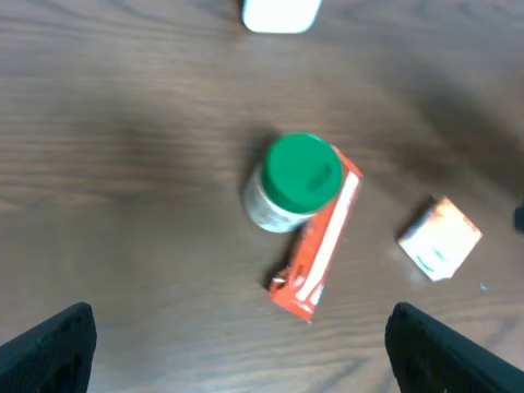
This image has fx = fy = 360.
Give me the range from the camera to the ribbed green cap @ <302, 167>.
Answer:
28.6cm
How much is the width of the ribbed green cap @ <302, 167>?
Answer:
6.4cm
What is the distance between the camera and the bottle @ <283, 22>?
Answer:
43.1cm
What's the as-the-crow-flies distance from the bottle @ <283, 22> to the ribbed green cap @ <302, 167>?
Answer:
23.9cm
